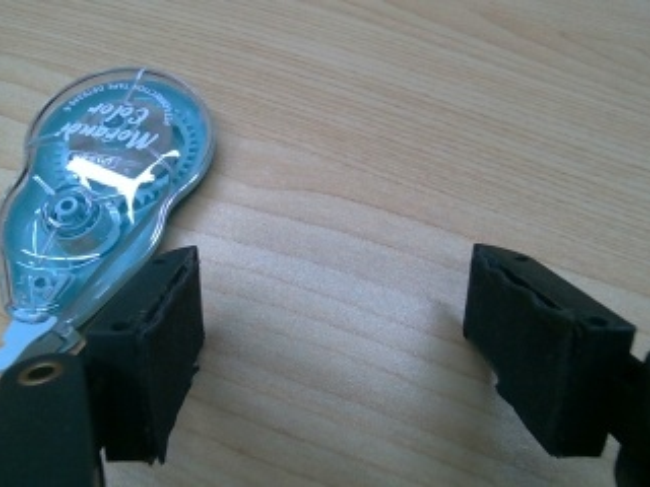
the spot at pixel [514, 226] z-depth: 0.128 m
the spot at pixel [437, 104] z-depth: 0.151 m
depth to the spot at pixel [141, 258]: 0.110 m
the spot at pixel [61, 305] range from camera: 0.097 m
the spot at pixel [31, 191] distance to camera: 0.108 m
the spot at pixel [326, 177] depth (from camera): 0.133 m
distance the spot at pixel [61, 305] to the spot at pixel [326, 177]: 0.078 m
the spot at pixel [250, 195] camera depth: 0.128 m
